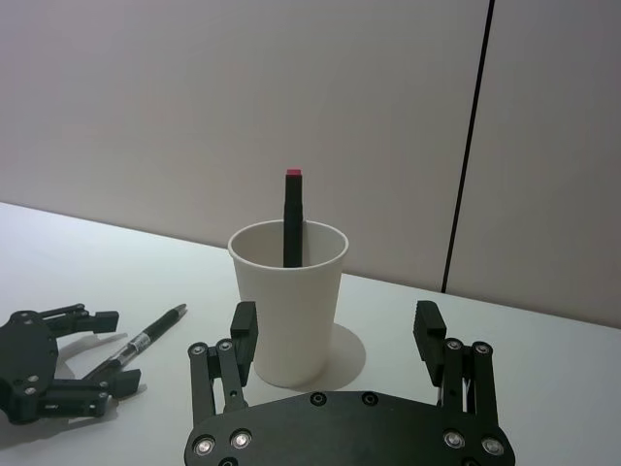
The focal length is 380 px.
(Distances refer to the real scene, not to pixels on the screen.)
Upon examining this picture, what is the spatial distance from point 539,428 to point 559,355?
0.311 ft

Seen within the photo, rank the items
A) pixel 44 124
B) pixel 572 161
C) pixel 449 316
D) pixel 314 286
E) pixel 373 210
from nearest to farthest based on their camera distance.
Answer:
pixel 314 286
pixel 572 161
pixel 449 316
pixel 373 210
pixel 44 124

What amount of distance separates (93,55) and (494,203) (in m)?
0.513

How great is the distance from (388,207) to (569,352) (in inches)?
8.46

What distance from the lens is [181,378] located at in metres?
0.303

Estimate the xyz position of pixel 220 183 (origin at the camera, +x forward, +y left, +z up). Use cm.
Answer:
(49.0, 11.8, 6.3)

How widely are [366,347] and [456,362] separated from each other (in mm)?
206

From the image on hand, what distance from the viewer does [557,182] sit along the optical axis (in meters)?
0.347

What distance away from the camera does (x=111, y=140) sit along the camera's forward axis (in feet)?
1.738

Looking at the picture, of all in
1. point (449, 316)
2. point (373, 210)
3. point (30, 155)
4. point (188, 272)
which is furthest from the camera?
point (30, 155)

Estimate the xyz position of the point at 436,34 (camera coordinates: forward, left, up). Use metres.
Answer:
(0.338, -0.110, 0.177)

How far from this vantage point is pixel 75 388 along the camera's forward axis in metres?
0.259

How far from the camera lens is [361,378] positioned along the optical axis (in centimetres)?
30.6

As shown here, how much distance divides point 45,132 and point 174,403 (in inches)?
19.84

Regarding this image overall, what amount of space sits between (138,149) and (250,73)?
0.208 metres

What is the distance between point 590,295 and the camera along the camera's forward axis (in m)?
0.375

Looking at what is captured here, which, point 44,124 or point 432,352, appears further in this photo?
point 44,124

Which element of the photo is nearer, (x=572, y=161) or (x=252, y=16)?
(x=572, y=161)

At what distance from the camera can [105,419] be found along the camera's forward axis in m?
0.265

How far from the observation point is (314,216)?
1.497ft

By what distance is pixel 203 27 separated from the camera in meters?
0.416

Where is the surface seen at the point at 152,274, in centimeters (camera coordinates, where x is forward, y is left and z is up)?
(45.7, 19.2, -4.9)

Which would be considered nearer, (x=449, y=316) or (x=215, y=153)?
(x=449, y=316)
